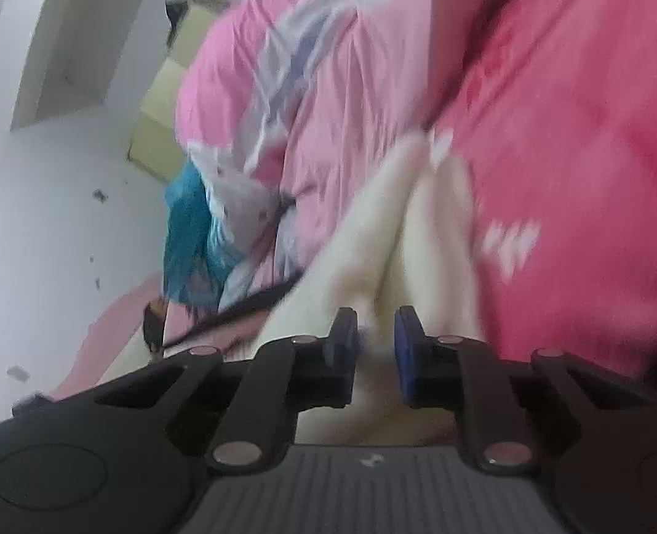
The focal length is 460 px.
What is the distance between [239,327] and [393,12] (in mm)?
597

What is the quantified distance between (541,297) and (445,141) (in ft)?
1.229

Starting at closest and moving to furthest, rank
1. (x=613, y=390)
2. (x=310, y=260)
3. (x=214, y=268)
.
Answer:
(x=613, y=390), (x=310, y=260), (x=214, y=268)

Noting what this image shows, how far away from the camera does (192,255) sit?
1140 millimetres

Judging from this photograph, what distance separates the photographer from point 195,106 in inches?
37.61

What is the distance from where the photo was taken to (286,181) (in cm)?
93.9

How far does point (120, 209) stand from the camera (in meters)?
2.400

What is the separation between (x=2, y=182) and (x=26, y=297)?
2.718 feet

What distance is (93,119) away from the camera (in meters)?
2.875

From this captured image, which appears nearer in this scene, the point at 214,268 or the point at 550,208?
the point at 550,208

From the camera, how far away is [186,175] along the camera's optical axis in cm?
113.0

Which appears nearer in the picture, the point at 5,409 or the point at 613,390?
the point at 613,390

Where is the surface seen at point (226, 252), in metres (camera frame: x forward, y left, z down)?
(1.094, 0.247, -0.031)

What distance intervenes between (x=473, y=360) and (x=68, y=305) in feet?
6.718

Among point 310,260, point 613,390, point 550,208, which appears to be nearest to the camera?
point 613,390

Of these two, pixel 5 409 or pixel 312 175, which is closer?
pixel 312 175

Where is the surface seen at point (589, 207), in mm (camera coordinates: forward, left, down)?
(155, -100, -21)

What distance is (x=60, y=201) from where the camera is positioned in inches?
85.82

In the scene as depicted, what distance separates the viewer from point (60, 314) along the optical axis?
5.595 feet

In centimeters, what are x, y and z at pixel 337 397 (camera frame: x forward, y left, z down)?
(9.8, -0.2, 2.9)

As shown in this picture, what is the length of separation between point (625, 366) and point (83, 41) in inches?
143.56

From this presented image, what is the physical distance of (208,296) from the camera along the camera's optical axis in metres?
1.207

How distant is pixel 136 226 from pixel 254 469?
2.558m
